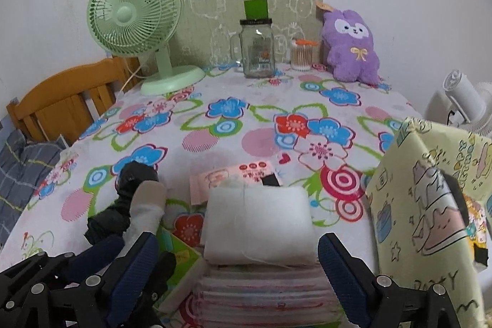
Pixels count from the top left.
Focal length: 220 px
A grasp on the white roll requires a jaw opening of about 9 centimetres.
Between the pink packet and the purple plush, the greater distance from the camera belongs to the purple plush.
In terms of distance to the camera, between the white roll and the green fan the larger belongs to the green fan.
